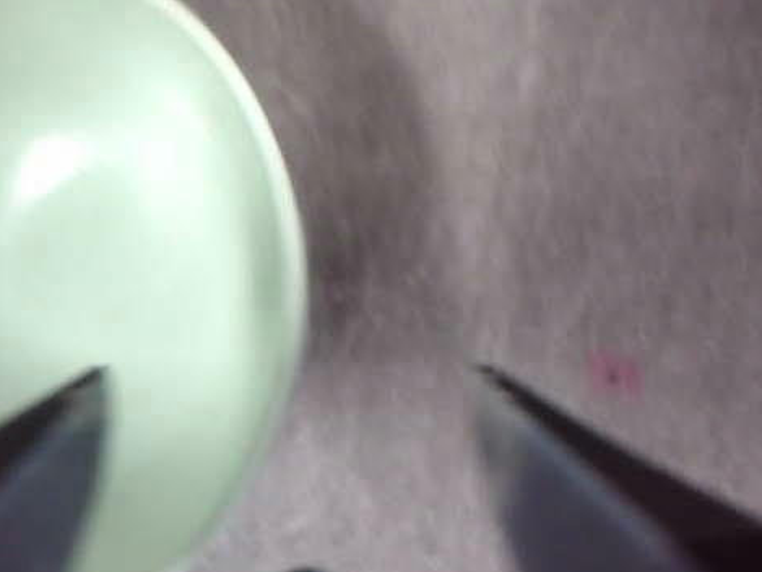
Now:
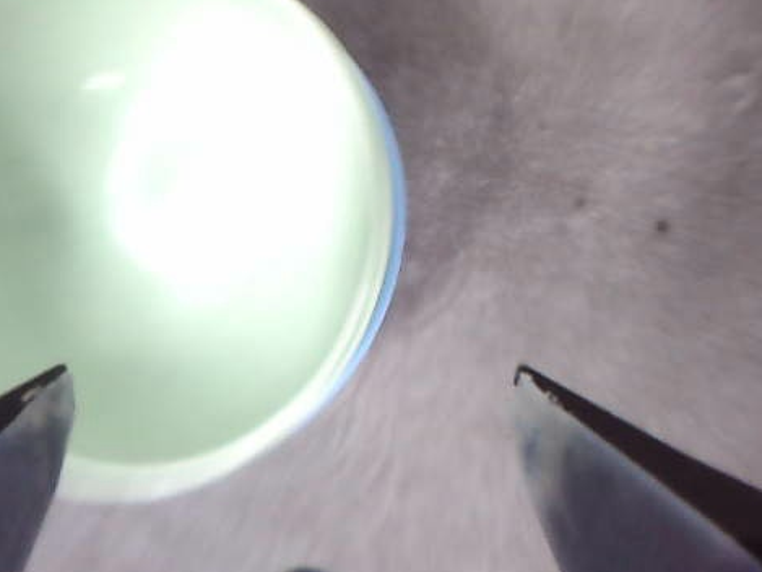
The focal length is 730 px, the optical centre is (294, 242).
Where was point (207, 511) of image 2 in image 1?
out of view
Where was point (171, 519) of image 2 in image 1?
out of view
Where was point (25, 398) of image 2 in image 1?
on the gripper
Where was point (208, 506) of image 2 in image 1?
out of view
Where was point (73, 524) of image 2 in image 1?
out of view
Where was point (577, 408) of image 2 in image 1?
on the gripper
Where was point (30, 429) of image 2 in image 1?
on the gripper
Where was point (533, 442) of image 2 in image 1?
on the gripper
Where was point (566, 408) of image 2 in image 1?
on the gripper
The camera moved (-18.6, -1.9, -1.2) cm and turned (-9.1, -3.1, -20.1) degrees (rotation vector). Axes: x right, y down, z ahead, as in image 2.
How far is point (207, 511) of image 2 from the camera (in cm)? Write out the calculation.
Match in image 1: out of view, so can't triangulate
Depth by eye ≈ 25.9 cm
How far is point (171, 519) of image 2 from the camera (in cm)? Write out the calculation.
Match in image 1: out of view, so can't triangulate
Depth by eye ≈ 26.4 cm
